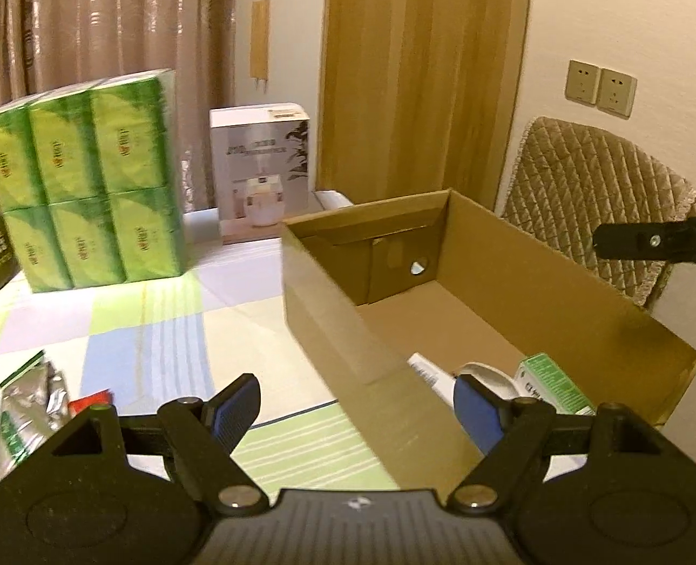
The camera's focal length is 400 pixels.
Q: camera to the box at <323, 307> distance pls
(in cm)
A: around 31.9 cm
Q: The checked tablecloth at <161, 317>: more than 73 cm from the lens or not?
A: no
